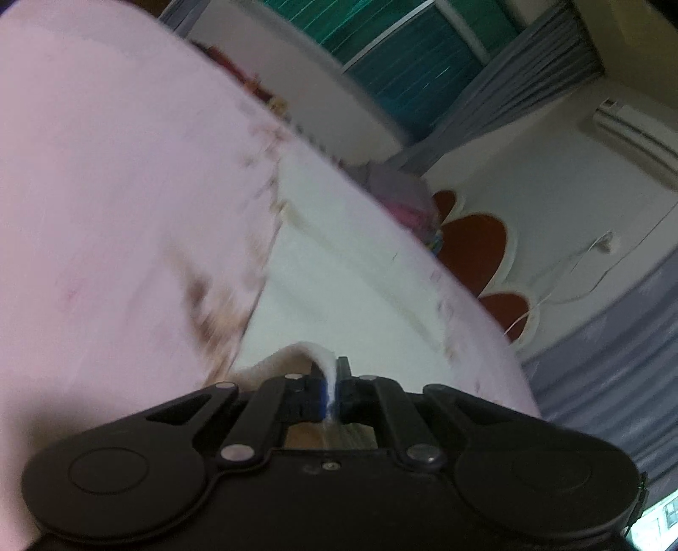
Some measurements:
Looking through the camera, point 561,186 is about 145.8 cm away.
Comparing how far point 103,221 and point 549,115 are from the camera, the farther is point 549,115.
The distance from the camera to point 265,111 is 55.5 cm.
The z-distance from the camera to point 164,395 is 14.5 cm.
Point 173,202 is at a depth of 23.2 cm.
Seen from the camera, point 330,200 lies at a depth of 53.1 cm.
